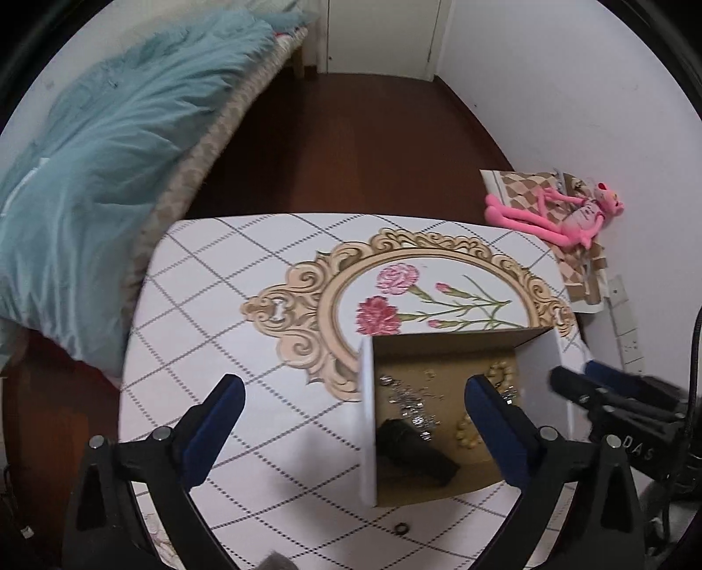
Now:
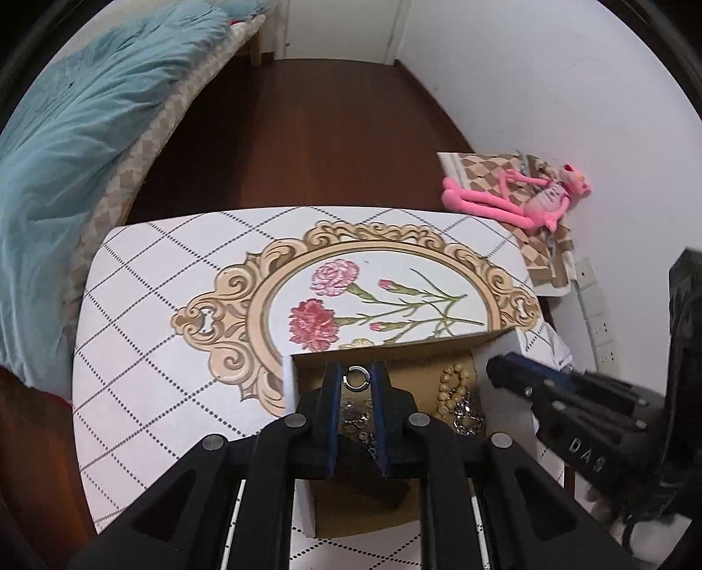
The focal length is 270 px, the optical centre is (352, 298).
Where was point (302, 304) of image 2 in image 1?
[368, 300]
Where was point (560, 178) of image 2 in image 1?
[595, 196]
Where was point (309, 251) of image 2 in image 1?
[374, 254]
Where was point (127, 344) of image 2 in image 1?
[192, 327]
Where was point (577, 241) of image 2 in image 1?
[609, 260]
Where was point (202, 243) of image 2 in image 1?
[273, 240]
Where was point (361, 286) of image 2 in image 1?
[420, 287]
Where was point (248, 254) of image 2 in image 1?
[319, 253]
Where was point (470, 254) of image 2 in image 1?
[514, 265]
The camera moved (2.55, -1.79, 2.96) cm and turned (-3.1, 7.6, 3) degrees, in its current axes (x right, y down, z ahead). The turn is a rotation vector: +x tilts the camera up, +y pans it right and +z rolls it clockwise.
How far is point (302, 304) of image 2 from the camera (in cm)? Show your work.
Match in image 1: (368, 300)
Lens distortion: small
With the camera's turn undone = (368, 300) rotated by (3.1, -7.6, -3) degrees = (332, 285)
Parallax in x = 332 - 302 = 30 px
Pixels from centre = 332 - 352 = -20 px
Depth = (focal length * move right - pixels from centre * move ahead) / parallax = (270 * 2.55 - (-20) * 2.96) / 30 = (688.5 - (-59.2)) / 30 = 747.7 / 30 = 24.9 cm
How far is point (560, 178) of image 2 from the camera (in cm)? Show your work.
Match in image 1: (595, 196)
Lens distortion: too large to triangulate
Depth by eye ~ 54.9 cm
